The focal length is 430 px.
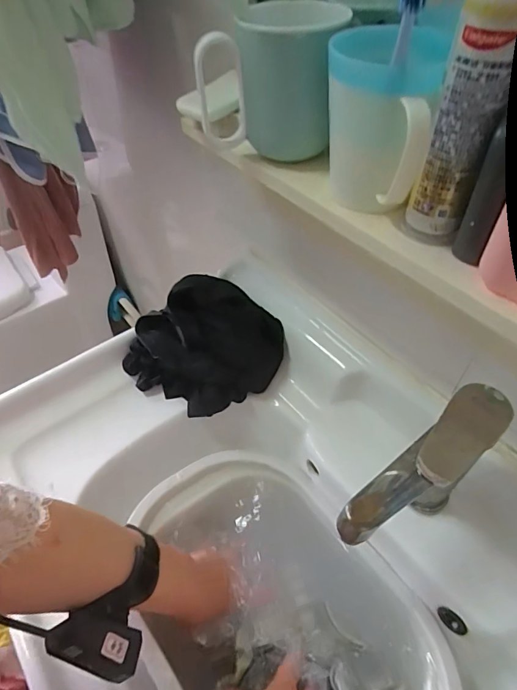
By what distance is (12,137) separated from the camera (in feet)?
1.843

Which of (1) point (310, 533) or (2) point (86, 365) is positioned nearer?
(1) point (310, 533)

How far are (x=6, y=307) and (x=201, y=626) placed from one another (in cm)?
120.9

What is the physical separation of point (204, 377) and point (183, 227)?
80.2 centimetres

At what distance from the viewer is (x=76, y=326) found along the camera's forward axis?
136.5cm

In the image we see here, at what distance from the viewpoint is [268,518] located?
520mm

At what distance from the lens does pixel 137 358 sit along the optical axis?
1.935 feet

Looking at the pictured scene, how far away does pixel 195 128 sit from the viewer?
43.0 cm

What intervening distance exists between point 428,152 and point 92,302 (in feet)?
4.112

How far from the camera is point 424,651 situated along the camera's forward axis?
0.427 meters

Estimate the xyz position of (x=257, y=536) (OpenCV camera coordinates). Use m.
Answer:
(-0.001, 0.227, 0.508)

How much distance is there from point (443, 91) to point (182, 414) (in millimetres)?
450

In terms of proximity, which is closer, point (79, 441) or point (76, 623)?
point (76, 623)

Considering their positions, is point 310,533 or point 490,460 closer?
point 490,460

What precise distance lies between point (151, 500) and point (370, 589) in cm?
26.0

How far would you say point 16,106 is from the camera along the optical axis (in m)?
0.463

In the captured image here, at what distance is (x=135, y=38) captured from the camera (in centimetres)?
64.2

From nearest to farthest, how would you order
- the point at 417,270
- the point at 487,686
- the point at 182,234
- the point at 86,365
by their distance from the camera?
1. the point at 417,270
2. the point at 487,686
3. the point at 86,365
4. the point at 182,234

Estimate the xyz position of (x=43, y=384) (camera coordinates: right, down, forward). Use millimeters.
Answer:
(-277, 51, 554)

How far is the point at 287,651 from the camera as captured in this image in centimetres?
43.4

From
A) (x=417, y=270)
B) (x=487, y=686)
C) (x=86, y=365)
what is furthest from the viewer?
(x=86, y=365)

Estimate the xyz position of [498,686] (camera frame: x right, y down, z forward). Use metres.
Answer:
(0.235, 0.335, 0.421)

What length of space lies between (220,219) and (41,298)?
603 millimetres
